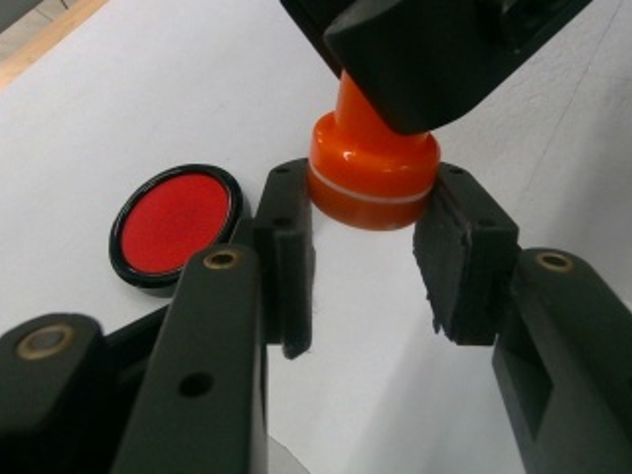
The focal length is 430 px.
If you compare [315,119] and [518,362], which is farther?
[315,119]

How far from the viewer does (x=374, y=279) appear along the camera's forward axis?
6.86 inches

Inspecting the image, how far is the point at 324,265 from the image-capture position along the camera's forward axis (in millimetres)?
184

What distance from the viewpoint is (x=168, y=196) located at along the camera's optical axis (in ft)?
0.706

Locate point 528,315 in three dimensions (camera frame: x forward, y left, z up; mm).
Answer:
(69, -35, -13)

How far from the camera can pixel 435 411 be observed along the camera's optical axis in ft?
0.466

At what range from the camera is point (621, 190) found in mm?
164

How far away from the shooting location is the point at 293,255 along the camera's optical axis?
79mm

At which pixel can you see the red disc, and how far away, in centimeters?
[176,216], 20.7 centimeters

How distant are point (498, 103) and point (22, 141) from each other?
0.306 meters

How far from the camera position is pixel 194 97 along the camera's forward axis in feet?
0.900

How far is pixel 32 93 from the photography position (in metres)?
0.334

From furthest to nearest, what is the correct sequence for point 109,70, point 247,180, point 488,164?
point 109,70 → point 247,180 → point 488,164

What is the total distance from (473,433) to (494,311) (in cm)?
7.3

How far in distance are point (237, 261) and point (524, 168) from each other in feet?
0.496

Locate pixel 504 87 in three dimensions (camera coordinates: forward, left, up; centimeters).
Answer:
(20.9, -9.4, 7.4)

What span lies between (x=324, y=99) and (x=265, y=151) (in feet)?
0.148

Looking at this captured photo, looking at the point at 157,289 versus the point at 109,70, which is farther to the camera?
the point at 109,70
